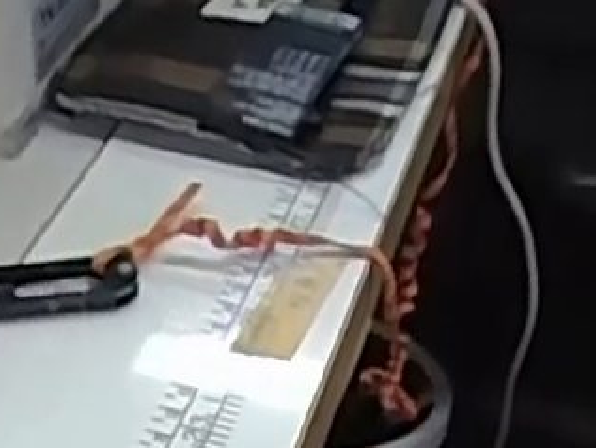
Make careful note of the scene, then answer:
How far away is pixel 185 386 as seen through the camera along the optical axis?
38.1cm

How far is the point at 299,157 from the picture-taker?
47.3 centimetres

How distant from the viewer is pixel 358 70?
52.2 centimetres

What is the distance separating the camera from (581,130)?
1232 millimetres

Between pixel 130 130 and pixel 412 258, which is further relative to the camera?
pixel 412 258

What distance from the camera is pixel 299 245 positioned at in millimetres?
435

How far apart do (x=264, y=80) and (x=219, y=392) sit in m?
0.149

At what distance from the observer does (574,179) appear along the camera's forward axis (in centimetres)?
133.5

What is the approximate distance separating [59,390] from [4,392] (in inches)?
0.62

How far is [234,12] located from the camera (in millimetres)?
543

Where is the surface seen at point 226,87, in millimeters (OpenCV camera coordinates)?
(-26, -50, 491)

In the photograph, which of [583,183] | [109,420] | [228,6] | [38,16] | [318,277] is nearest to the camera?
[109,420]

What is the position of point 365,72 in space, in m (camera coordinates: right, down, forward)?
(0.026, -0.059, 0.523)

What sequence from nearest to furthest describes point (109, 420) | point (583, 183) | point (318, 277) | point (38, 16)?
point (109, 420) < point (318, 277) < point (38, 16) < point (583, 183)

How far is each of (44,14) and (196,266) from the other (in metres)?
0.121

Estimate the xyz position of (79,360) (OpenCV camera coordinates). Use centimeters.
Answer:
(-6.5, 4.0, 39.1)

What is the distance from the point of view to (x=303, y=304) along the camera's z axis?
1.379 feet

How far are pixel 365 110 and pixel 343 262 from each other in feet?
0.304

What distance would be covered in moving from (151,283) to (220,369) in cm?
4.7

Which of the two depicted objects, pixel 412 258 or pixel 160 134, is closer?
pixel 160 134

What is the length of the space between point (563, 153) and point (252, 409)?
945mm

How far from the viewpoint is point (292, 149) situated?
47.6 centimetres

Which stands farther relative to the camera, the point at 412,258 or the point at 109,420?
the point at 412,258
